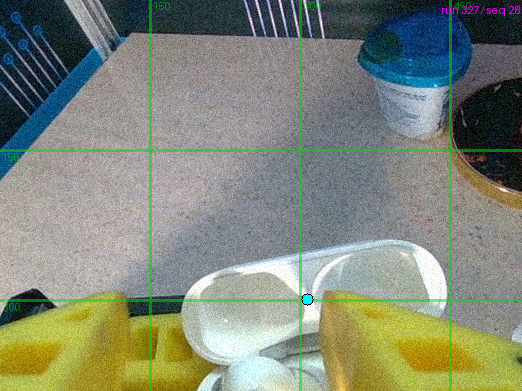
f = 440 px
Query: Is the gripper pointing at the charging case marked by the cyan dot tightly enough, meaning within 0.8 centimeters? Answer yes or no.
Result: No
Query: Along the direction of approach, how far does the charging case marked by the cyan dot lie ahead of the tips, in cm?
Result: The forward offset of the charging case marked by the cyan dot from the gripper's fingertips along the gripper's axis is 0.7 centimeters.
